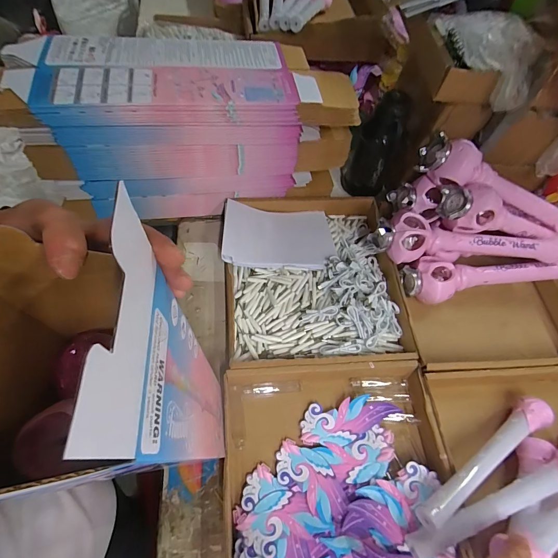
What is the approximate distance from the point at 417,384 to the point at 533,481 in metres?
0.196

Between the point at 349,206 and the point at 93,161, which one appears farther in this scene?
the point at 349,206

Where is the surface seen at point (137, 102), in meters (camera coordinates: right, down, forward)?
(-0.225, -0.277, 0.509)

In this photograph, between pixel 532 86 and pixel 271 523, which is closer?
pixel 271 523

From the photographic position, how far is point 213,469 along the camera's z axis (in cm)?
49.5

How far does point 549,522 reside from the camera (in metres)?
0.445

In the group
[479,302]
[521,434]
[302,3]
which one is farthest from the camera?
[302,3]

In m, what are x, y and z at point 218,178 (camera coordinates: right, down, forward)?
(-0.126, -0.206, 0.665)

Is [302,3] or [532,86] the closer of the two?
[532,86]

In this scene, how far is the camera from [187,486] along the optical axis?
18.88 inches

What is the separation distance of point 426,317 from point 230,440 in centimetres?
46.1

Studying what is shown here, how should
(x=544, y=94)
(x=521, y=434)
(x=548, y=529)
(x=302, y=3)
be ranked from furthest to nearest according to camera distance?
(x=302, y=3) → (x=544, y=94) → (x=521, y=434) → (x=548, y=529)

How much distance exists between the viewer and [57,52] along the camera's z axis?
0.548 m

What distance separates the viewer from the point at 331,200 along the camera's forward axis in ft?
2.476

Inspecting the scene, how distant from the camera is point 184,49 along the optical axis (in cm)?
59.4

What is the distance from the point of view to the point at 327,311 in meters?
0.626

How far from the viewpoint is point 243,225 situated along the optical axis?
692mm

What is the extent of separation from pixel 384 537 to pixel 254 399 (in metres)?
0.274

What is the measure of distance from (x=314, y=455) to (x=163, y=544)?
0.840 ft

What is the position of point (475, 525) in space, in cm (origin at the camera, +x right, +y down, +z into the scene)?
(27.1, 34.3, 43.9)

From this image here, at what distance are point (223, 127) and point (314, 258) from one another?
0.979 feet

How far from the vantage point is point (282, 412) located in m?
0.547

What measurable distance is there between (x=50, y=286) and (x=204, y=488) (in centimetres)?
43.8
